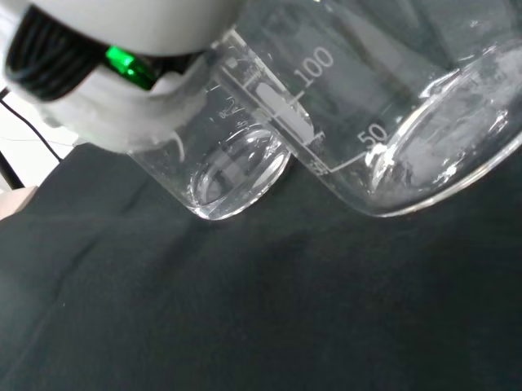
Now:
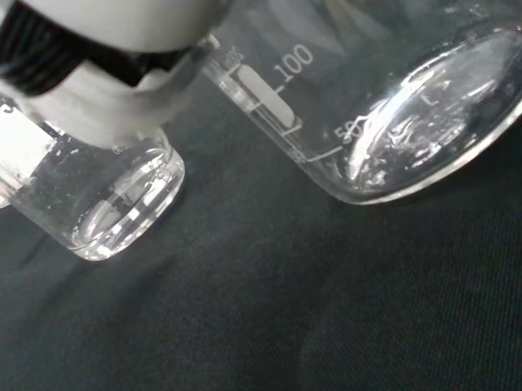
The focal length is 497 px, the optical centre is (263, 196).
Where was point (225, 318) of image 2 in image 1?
[378, 303]
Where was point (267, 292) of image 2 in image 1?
[420, 286]
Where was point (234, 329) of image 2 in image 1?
[391, 315]
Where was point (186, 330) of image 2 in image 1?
[337, 307]
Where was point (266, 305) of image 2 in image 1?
[421, 298]
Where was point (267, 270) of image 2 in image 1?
[415, 264]
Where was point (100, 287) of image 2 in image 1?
[228, 250]
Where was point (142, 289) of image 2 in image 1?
[276, 259]
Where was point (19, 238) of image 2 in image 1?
[111, 182]
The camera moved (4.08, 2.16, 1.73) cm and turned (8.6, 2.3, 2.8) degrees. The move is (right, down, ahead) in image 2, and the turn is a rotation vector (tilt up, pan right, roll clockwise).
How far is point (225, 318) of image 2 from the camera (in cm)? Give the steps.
Match in image 1: (378, 303)
Lens distortion: small
With the camera's turn undone = (378, 303) rotated by (-8.6, -2.3, -2.8) degrees = (369, 377)
Disparity in x = 369 - 225 = 144 px
Pixels from centre = 369 - 263 = 106 px
Depth = (focal length * move right - pixels from centre * move ahead) / disparity = (497 * 4.08 - 106 * 1.73) / 144 = (2027.76 - 183.38) / 144 = 1844.38 / 144 = 12.8 cm
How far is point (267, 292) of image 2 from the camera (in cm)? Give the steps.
Match in image 1: (420, 286)
Lens distortion: small
With the camera's turn undone = (420, 286) rotated by (-8.6, -2.3, -2.8) degrees = (410, 357)
Disparity in x = 410 - 267 = 143 px
Pixels from centre = 410 - 263 = 147 px
Depth = (focal length * move right - pixels from centre * move ahead) / disparity = (497 * 4.08 - 147 * 1.73) / 143 = (2027.76 - 254.31) / 143 = 1773.45 / 143 = 12.4 cm
